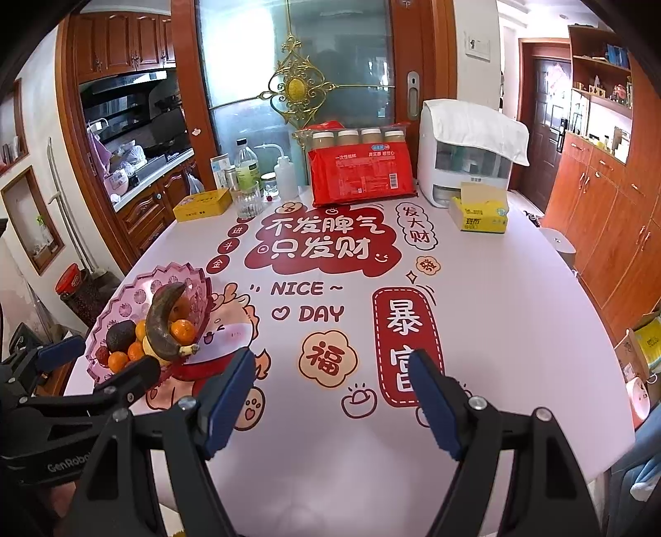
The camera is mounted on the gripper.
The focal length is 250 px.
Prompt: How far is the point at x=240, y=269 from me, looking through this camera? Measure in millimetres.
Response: approx. 496 millimetres

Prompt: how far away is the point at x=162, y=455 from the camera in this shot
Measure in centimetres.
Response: approx. 22.8 centimetres

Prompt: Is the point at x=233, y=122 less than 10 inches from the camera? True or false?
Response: false

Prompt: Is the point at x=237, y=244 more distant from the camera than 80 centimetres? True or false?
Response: false

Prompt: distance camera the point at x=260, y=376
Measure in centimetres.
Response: approx. 32.5 centimetres

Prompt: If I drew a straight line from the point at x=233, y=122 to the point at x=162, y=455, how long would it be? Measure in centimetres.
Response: approx. 90.2 centimetres

